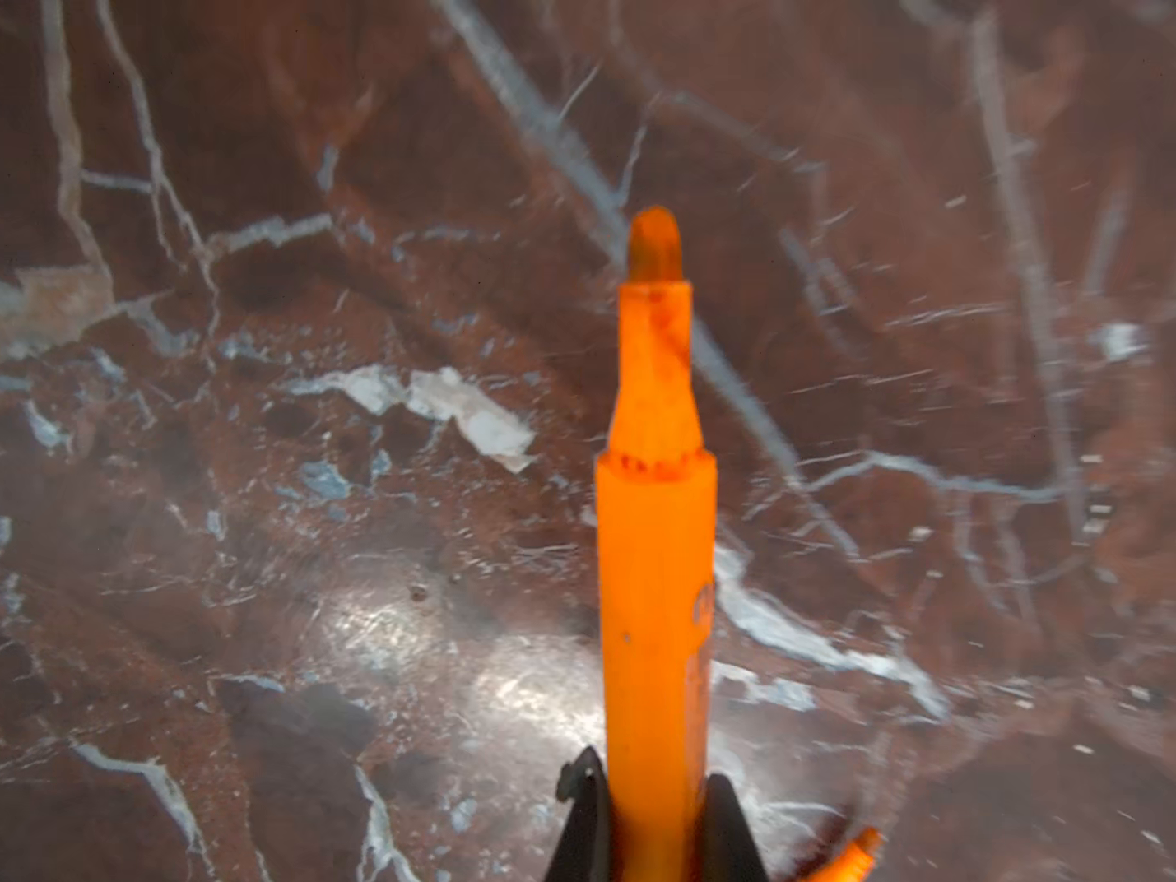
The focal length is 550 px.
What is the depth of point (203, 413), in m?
0.12
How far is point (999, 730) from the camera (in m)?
0.18
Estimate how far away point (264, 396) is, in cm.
12.6
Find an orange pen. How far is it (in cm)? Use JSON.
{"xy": [654, 467], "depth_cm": 6.2}
